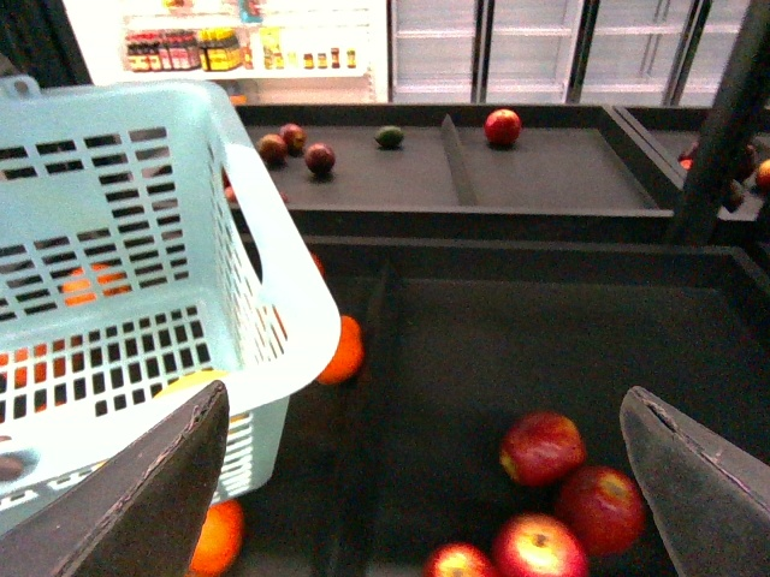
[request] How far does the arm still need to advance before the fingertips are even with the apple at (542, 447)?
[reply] About 269 millimeters.
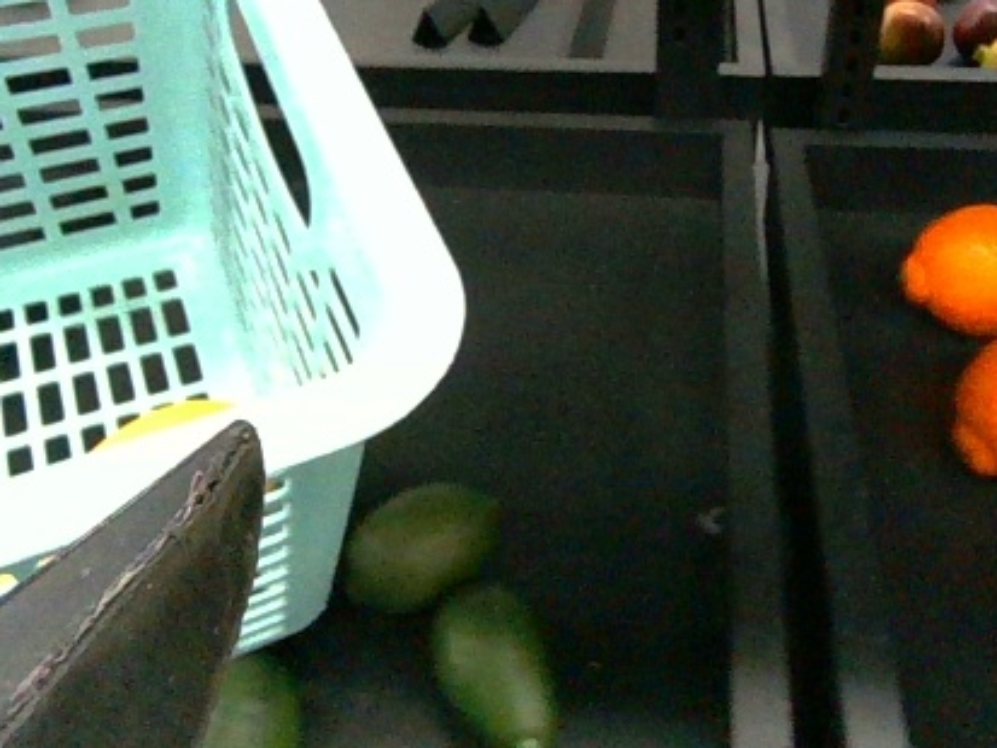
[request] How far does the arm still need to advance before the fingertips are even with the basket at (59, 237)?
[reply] About 302 millimeters.
